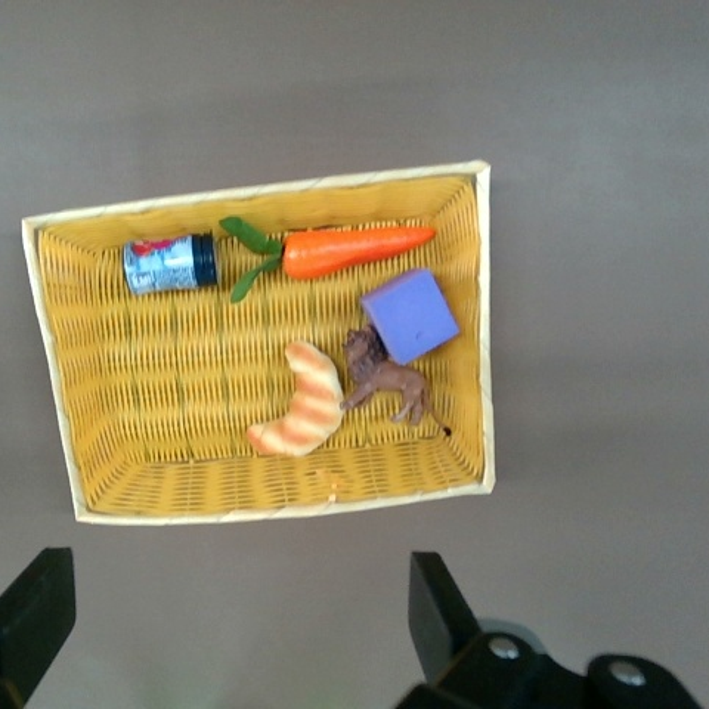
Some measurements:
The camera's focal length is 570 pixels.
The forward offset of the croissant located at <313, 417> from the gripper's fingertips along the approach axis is 0.363 metres.
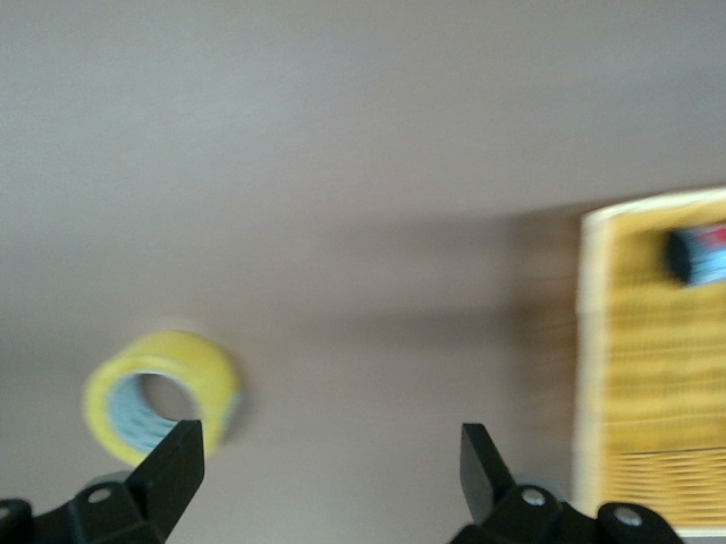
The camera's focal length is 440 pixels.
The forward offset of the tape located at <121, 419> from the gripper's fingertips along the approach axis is 0.190 metres.
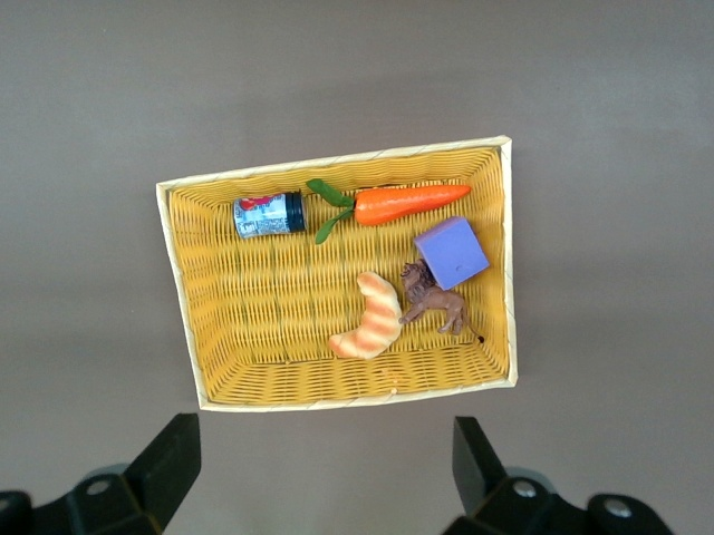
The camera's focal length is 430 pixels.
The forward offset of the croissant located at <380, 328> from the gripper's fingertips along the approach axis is 0.358 metres.
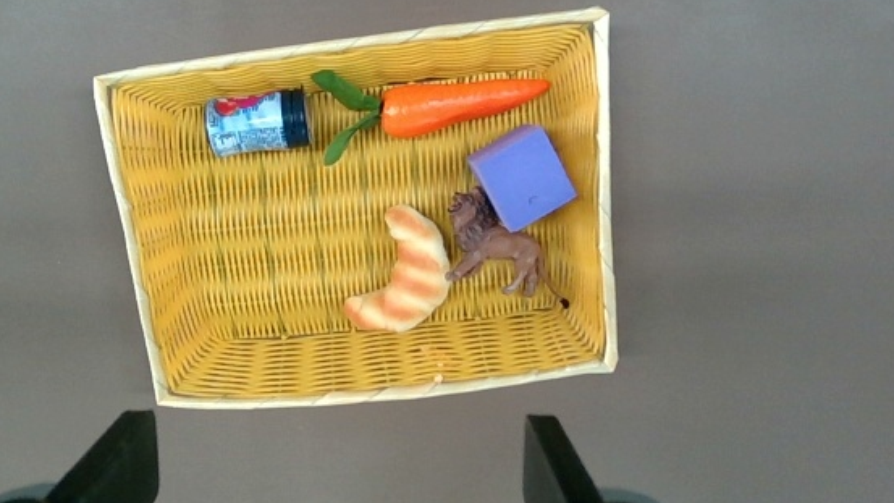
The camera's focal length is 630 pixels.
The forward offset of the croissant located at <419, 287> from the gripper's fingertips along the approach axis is 0.358 metres.
